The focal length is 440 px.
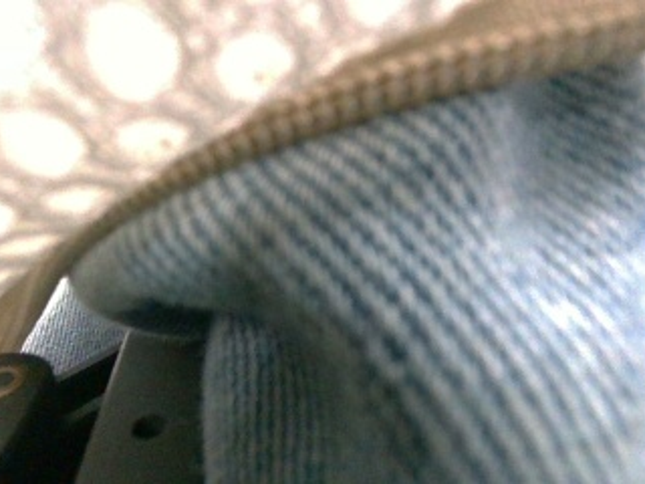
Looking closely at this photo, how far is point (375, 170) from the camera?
0.056 meters

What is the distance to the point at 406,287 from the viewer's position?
0.171 feet

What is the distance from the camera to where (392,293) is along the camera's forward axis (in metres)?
0.052

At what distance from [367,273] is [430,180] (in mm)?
15

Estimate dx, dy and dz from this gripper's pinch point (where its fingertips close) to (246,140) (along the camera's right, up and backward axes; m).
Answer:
(-0.012, 0.015, 0.055)

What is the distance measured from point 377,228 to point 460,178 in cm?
1.3

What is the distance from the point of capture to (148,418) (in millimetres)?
61

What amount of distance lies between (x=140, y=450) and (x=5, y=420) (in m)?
0.021

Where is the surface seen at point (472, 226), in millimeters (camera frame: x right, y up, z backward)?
(19, 2, -56)

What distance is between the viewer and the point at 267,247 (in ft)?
0.184

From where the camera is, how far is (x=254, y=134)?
5.7cm

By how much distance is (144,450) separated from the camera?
0.056m

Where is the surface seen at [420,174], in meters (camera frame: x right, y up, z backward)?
(0.012, 0.009, -0.056)

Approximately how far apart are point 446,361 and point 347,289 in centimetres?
1.4

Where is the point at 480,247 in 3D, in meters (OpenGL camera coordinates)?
(0.020, -0.001, -0.056)

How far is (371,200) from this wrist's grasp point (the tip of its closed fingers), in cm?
5.7

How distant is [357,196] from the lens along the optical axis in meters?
0.055

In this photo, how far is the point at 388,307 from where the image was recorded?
5.2cm
